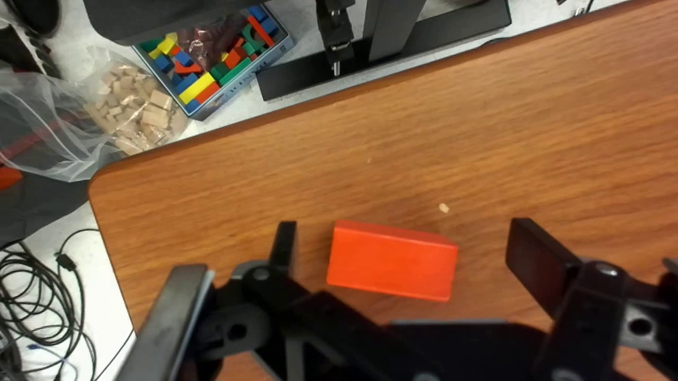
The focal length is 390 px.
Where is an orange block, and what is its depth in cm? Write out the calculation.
Pixel: (392, 262)
Edge pixels: (330, 251), (454, 270)
Size in the image = sqrt((454 - 330)^2 + (270 - 251)^2) = 125 px
Actual size: about 6.1 cm
Depth = focal length * actual size / size in the image = 390 * 6.1 / 125 = 19.0 cm
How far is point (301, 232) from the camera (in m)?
0.226
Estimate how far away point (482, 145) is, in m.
0.218
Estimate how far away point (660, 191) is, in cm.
21.7
